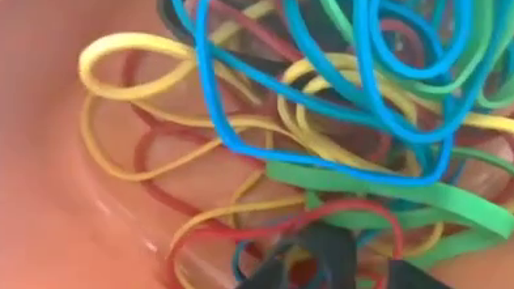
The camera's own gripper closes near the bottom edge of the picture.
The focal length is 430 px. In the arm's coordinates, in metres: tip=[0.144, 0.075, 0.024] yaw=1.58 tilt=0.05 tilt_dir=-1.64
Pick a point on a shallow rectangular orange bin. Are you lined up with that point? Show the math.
Shallow rectangular orange bin: at (24, 241)
Going straight down, the gripper lands at: (339, 270)
Error right in the picture ≈ -0.084 m
Error up in the picture ≈ 0.005 m
Picture right, in the arm's axes = (cos(yaw), sin(yaw)) = (cos(1.58), sin(1.58)) = (-0.009, 1.000)
Picture up, in the arm's axes = (-sin(yaw), cos(yaw)) = (-1.000, -0.009)
Move = error right × picture right + error up × picture up = -0.084 × (-0.009, 1.000) + 0.005 × (-1.000, -0.009) = (-0.004, -0.084) m
Goal = tip + move = (0.144, 0.075) + (-0.004, -0.084) = (0.140, -0.009) m
Distance to move = √((-0.004)² + (-0.084)²) = 0.084 m
Lined up (within 0.02 m)? 0.084 ≥ 0.02, so no
